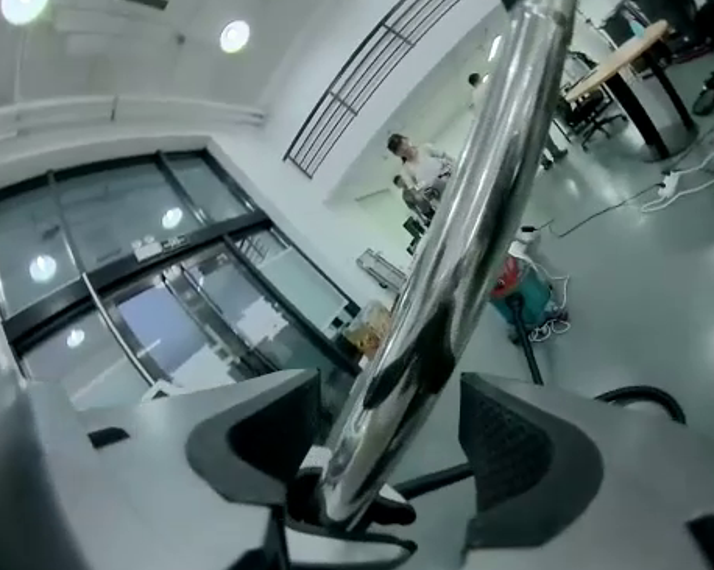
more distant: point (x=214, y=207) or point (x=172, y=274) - Point (x=214, y=207).
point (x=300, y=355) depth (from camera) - 281 centimeters.
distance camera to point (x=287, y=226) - 372 centimeters.
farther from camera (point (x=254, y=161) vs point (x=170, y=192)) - Point (x=254, y=161).
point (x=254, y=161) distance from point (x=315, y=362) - 364 centimeters.
